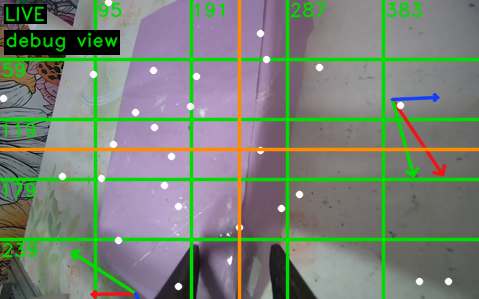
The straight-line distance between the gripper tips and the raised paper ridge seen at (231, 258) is 1.2 centimetres.
